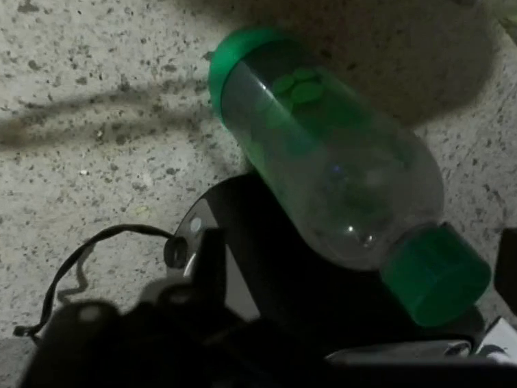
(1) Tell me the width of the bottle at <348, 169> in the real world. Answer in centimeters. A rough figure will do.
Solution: 8
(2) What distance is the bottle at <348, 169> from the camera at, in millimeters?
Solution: 247
